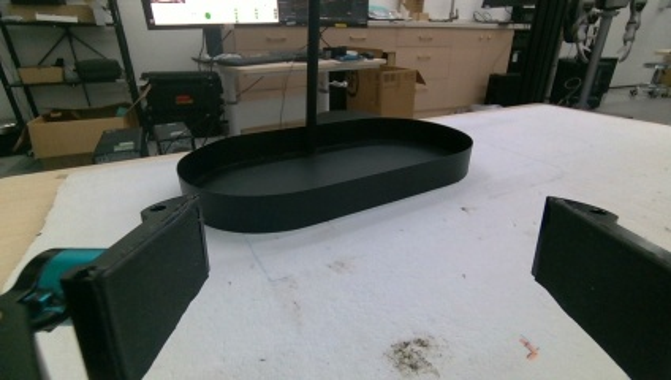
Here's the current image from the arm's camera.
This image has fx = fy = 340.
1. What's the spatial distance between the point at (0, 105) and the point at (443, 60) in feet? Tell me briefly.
Just about 11.0ft.
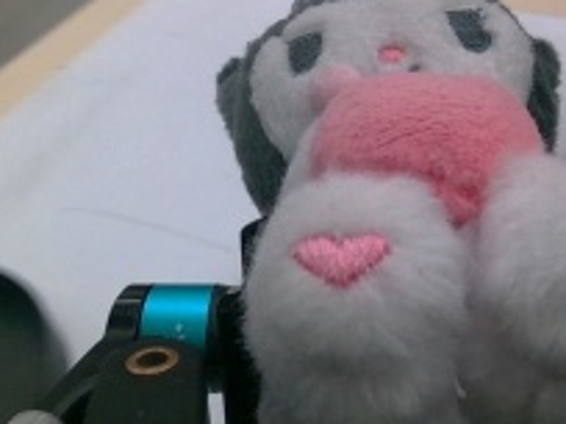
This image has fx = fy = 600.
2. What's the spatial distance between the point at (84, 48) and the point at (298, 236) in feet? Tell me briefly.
Just about 1.7ft.
